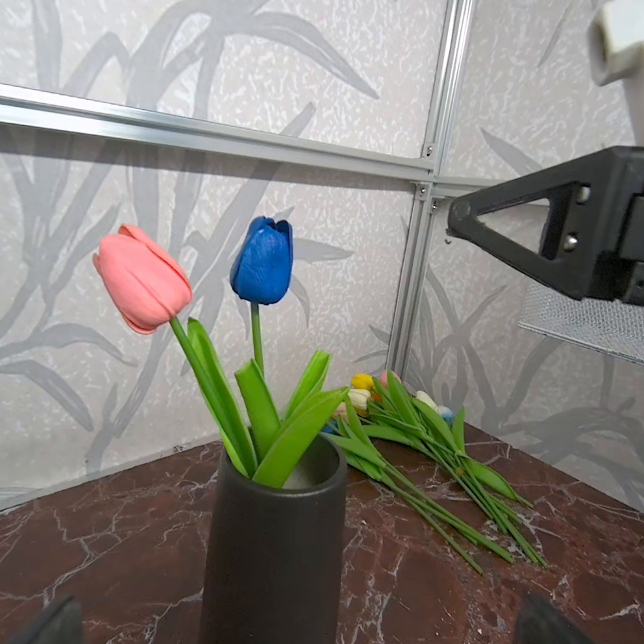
Question: To drag a selection box from the center of the pink tulip at (142, 281) to the center of the black vase at (270, 591) in top-origin pixel coordinates, would the y displacement be positive or negative?
Answer: Positive

Question: A curtain drawn sideways across the camera's view hides the black vase at (270, 591) sooner than the pink tulip at (142, 281). Was it drawn from the right or left?
Answer: Right

Question: To list the pink tulip at (142, 281) after the blue tulip at (262, 260) when naming things across the image from one edge to the other, which edge, right or left, do you begin at?
Answer: Right

